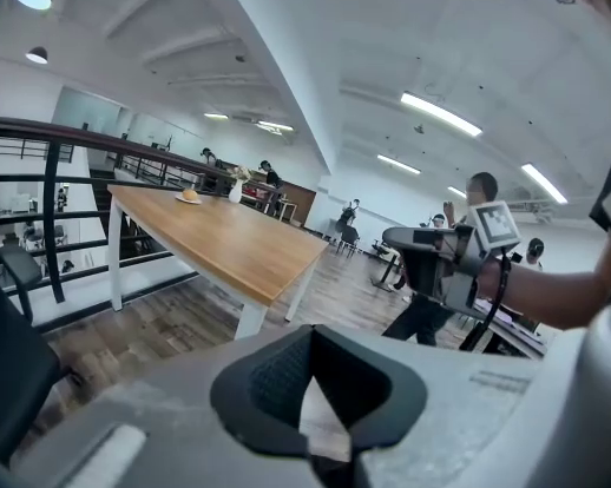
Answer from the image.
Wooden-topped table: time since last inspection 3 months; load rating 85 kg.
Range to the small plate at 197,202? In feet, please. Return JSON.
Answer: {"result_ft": 3.1}
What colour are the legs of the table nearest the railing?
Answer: White.
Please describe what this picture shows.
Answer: The picture shows a wide-angle view from a gripper in a large white room, with a wooden-topped table beside a dark railing and several people in the background.
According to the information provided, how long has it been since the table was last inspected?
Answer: It has been 3 months since the table was last inspected.
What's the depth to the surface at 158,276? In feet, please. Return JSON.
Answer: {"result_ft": 3.8}
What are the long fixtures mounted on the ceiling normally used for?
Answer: They are normally used to light the room.
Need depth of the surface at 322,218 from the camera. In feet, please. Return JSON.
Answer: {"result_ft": 19.5}
